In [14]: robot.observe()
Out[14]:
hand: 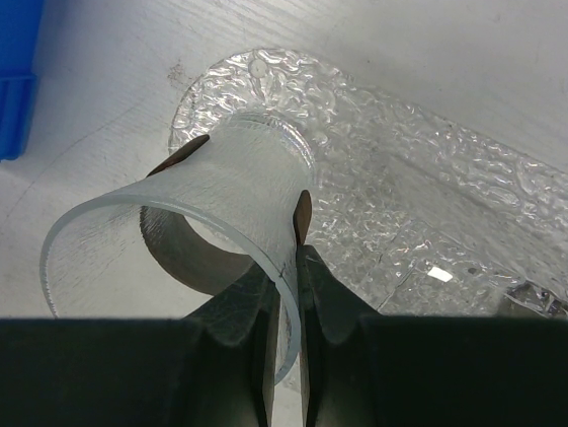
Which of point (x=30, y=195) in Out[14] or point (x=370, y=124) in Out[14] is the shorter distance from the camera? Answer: point (x=370, y=124) in Out[14]
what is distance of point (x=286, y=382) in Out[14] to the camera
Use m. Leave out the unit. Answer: 0.28
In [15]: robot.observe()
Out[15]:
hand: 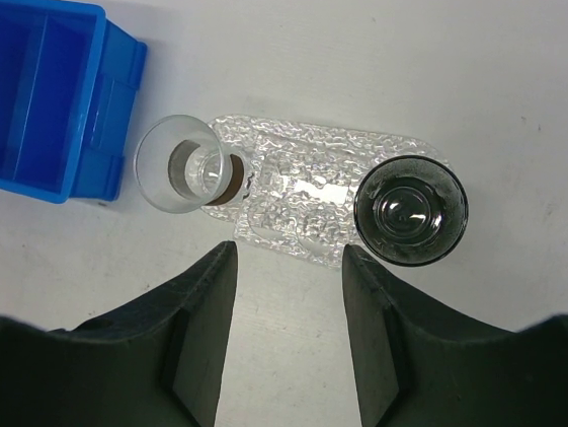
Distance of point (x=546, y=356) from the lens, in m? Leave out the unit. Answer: 0.04
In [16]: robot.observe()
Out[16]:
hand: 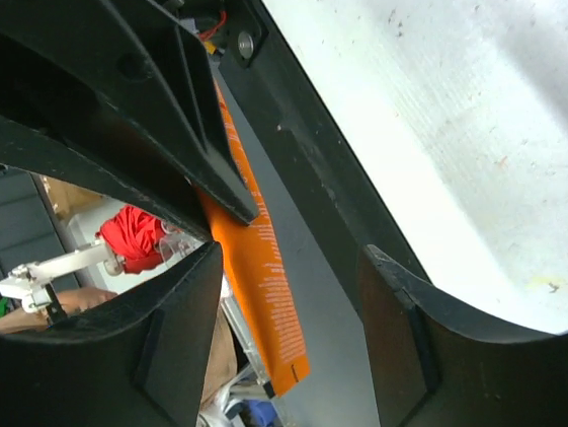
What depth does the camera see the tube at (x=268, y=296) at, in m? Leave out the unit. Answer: 0.16
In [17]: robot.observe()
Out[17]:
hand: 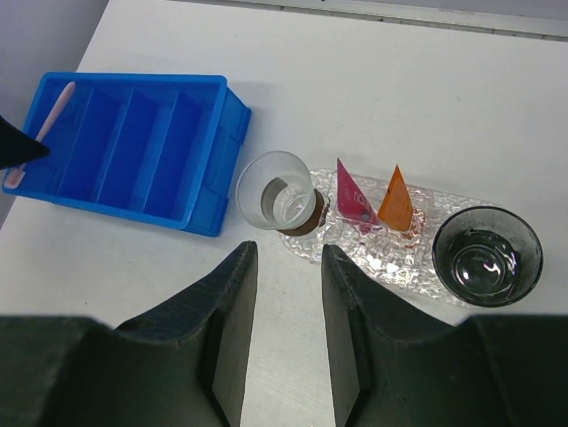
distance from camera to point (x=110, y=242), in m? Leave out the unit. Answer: 0.61
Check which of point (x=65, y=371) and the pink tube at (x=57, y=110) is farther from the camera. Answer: pink tube at (x=57, y=110)
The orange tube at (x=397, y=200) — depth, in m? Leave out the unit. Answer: 0.33
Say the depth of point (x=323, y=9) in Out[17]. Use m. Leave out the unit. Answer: 0.57
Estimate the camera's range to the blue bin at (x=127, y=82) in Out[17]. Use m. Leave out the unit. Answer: 0.56
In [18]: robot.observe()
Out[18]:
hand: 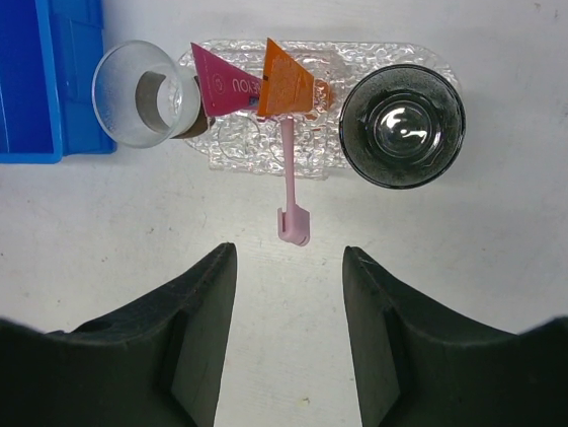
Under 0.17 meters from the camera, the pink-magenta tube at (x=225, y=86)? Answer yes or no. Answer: no
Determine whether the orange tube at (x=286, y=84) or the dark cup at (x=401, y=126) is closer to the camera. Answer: orange tube
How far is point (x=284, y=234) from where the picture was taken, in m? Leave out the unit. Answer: 0.28
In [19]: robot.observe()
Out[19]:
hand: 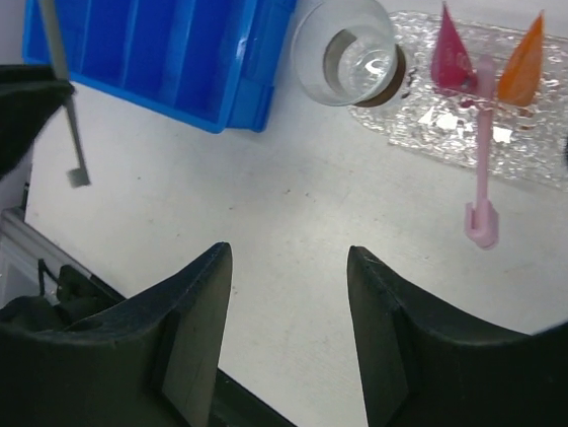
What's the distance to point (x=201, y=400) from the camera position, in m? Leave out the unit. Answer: 0.10
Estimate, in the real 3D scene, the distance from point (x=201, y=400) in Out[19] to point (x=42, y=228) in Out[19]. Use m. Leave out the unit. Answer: 0.72
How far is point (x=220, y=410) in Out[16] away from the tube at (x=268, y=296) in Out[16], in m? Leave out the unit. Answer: 0.96
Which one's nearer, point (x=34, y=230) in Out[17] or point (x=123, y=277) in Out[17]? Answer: point (x=123, y=277) in Out[17]
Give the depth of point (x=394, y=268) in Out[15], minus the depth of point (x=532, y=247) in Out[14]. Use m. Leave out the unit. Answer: 0.18
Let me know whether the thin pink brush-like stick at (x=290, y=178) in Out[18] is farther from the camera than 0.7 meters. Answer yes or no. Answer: no
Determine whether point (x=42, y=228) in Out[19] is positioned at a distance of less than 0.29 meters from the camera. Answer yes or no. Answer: no
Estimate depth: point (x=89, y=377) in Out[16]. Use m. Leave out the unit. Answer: 0.06
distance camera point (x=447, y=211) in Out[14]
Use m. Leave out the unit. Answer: 0.22
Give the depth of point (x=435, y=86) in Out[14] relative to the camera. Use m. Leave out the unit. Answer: 0.19
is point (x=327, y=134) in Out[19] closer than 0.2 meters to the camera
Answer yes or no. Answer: no
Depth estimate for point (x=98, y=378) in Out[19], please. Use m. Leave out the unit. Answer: 0.05
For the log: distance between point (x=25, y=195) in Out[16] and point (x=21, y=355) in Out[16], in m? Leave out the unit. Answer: 2.51
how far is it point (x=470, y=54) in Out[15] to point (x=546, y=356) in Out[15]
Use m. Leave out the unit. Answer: 0.42
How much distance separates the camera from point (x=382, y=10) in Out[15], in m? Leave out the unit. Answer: 0.40
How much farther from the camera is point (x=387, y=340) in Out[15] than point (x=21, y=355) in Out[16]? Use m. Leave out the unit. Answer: 0.03
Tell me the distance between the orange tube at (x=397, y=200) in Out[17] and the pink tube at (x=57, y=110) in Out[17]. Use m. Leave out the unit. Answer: 0.54
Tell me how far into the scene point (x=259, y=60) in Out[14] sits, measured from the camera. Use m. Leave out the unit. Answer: 0.20
